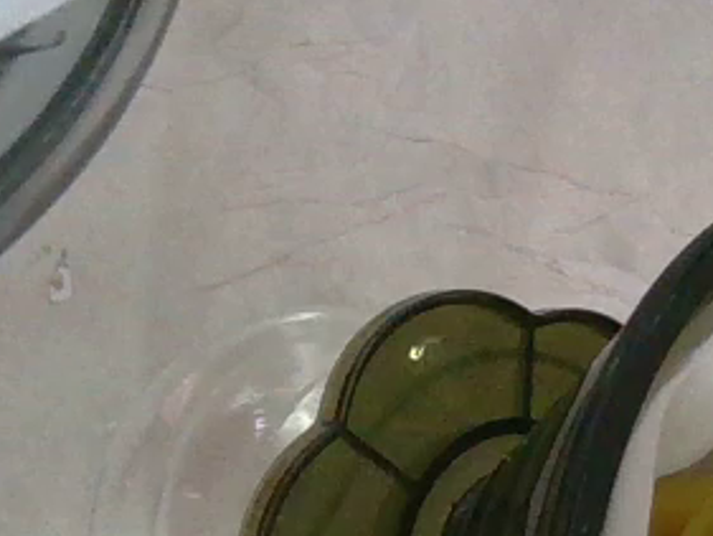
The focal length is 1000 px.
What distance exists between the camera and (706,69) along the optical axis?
353 millimetres

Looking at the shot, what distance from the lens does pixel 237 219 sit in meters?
0.261

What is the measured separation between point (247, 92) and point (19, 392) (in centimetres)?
9.3

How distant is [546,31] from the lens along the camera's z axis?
1.045 feet

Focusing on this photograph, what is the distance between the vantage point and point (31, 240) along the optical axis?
0.777 feet

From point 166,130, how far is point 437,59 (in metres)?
0.086

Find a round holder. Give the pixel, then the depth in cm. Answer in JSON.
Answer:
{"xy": [1, 189], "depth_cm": 7.5}

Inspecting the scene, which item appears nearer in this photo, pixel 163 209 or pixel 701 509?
pixel 701 509

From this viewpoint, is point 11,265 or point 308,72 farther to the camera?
point 308,72

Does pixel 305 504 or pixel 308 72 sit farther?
pixel 308 72

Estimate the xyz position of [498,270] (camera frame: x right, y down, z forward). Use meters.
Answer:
(0.043, 0.001, 0.297)

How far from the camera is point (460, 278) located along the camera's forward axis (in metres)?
0.291

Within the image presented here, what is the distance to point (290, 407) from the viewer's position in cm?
26.0

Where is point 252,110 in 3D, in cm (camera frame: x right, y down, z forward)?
(-2.6, -4.0, 26.7)

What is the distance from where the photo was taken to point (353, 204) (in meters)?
0.277

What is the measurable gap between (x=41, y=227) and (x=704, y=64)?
9.31 inches

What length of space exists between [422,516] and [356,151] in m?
0.140

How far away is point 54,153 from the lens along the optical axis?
0.254 feet
